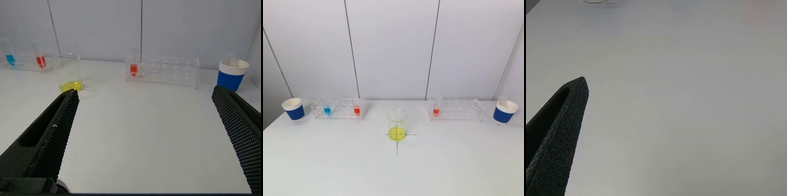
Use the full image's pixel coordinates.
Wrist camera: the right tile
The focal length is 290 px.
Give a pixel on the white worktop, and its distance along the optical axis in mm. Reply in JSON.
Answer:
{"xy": [683, 113], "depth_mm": 298}

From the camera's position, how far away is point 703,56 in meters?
0.374

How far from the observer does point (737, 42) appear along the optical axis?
0.392m

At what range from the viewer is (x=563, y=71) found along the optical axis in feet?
1.228

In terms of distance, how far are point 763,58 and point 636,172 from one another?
0.221 m

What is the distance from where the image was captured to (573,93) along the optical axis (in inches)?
4.20

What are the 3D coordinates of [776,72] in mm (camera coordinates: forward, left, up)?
(337, -145, 31)

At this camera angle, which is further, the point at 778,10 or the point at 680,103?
the point at 778,10

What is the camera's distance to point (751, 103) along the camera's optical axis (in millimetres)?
299

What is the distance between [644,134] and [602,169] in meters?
0.050

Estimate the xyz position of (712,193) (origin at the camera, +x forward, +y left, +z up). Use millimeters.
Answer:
(228, -45, -76)

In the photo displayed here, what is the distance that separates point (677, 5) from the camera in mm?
492

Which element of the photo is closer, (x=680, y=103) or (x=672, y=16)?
(x=680, y=103)

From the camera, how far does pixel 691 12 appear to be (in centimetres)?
47.1

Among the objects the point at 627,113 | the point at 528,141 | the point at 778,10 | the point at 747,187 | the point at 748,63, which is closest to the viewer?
the point at 528,141

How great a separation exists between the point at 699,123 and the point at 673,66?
10.3 cm

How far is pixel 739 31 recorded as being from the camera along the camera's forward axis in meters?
0.415

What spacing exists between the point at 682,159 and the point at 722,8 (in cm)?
31.0
